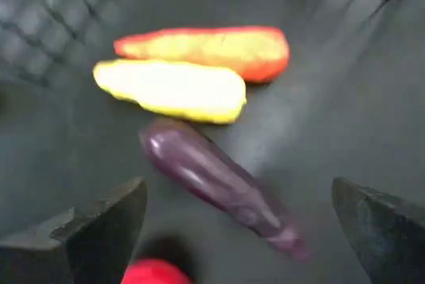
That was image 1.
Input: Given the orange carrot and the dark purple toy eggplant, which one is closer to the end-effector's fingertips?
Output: the dark purple toy eggplant
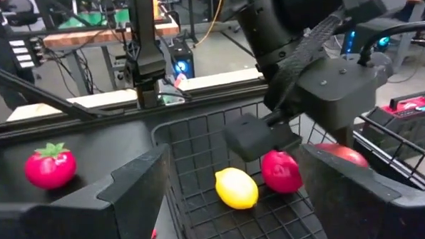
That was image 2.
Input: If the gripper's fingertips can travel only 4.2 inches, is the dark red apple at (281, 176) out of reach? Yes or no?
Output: yes
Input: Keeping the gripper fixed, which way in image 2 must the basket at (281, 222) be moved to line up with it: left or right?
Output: left
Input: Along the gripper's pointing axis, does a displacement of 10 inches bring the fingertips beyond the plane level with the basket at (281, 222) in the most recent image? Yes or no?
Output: yes
